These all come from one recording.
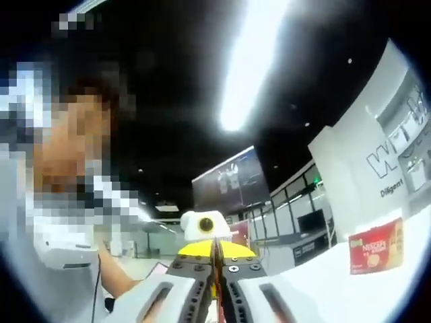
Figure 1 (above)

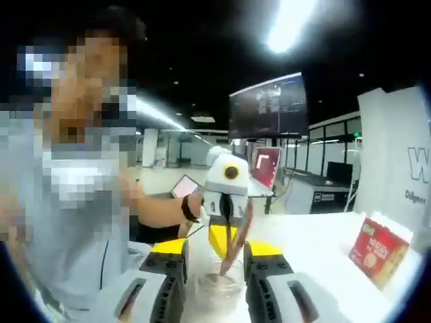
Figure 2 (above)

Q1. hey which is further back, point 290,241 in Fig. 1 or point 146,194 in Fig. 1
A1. point 146,194 in Fig. 1

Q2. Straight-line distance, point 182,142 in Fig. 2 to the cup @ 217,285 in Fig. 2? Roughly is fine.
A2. about 4.7 m

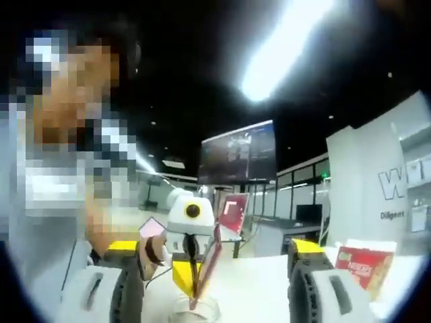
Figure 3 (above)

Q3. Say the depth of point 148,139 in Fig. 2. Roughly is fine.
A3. about 4.4 m

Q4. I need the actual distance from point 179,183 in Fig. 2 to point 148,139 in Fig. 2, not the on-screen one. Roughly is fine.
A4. about 4.0 m

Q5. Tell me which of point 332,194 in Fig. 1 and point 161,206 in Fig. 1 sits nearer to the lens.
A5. point 332,194 in Fig. 1

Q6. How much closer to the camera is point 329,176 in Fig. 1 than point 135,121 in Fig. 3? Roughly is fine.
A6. 0.7 m

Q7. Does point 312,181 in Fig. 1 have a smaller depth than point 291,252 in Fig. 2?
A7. no

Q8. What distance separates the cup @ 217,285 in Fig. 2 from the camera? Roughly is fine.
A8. about 0.3 m

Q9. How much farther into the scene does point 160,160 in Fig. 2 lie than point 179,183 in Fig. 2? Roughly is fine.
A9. about 3.5 m

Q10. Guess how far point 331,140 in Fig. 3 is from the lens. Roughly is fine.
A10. about 2.1 m

